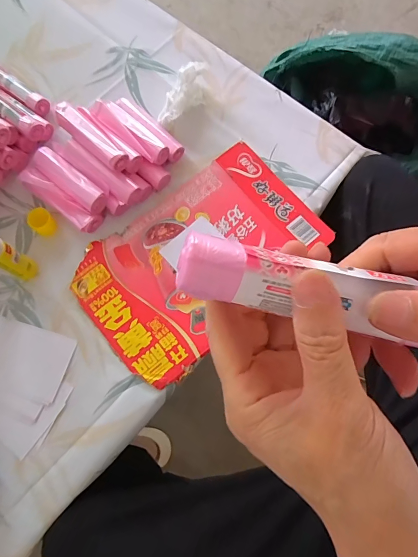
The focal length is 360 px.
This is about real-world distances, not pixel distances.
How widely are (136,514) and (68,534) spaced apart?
70mm

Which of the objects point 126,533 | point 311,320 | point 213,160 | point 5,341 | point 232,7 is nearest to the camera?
point 311,320

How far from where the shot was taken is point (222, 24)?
1056 millimetres

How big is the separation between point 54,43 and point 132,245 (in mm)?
359

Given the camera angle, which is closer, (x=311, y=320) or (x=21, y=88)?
(x=311, y=320)

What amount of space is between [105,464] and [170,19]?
0.657m

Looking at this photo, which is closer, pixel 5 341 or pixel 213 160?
pixel 5 341

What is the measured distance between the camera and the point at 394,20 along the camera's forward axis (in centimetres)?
108.8

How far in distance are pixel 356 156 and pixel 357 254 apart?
406 mm

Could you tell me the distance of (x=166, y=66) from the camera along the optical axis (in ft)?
1.827

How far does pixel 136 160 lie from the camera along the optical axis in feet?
1.549

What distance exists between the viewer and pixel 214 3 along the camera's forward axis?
109.4 cm

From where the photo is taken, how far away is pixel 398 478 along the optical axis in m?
0.132

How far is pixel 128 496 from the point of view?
404 millimetres

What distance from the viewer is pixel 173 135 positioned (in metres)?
0.523

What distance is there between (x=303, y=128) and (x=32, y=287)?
443mm

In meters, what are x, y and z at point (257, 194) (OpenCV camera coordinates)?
(0.068, -0.118, 0.503)

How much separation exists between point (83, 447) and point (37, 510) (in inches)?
3.10

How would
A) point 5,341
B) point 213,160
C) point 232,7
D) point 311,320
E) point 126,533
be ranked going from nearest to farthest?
point 311,320
point 126,533
point 5,341
point 213,160
point 232,7

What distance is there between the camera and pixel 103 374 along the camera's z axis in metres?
0.442

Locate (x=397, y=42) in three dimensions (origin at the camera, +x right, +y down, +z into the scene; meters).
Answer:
(0.281, -0.353, 0.537)

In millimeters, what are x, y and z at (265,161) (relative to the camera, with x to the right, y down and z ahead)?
(82, -169, 517)
